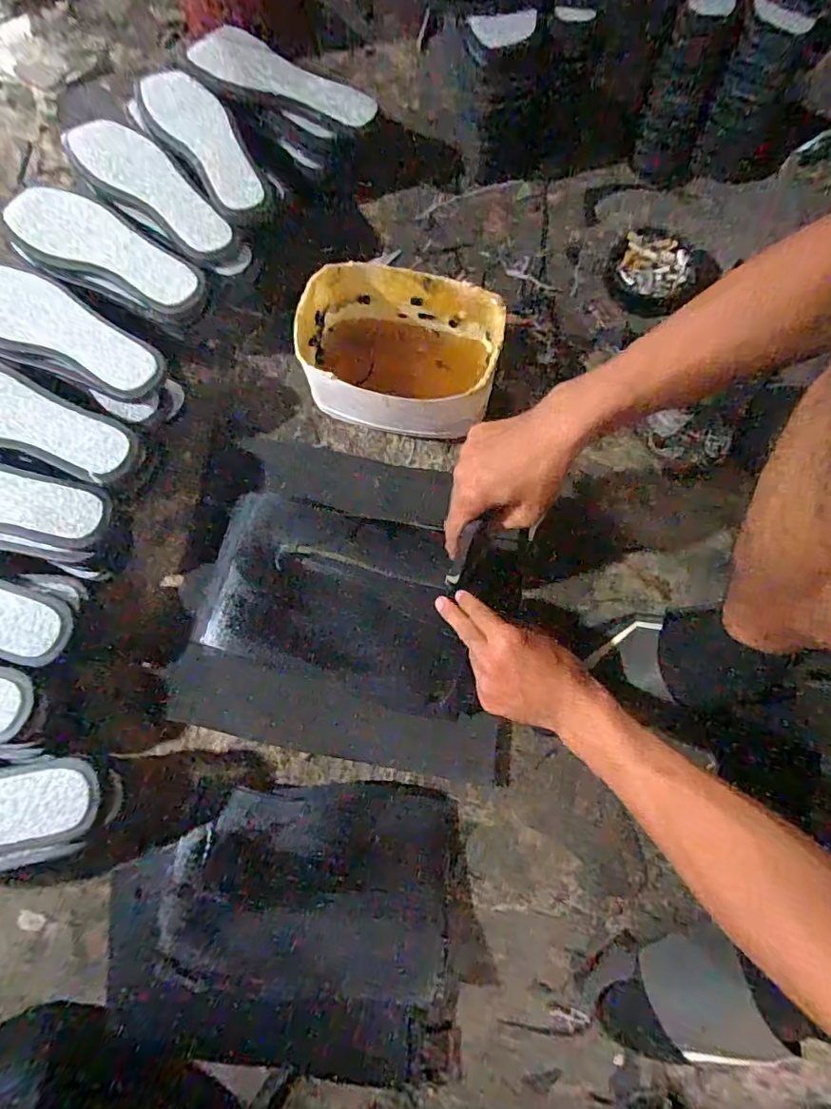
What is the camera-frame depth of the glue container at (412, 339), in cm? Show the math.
Opposite edges: (292, 324), (496, 371)
Physical size across the line of sight ~ 21.7 cm
Size in the image = sqrt((496 - 292)**2 + (371 - 324)**2) = 209 px
Focal length ~ 530 px
Distance = focal length * physical size / size in the image = 530 * 21.7 / 209 = 55.0 cm
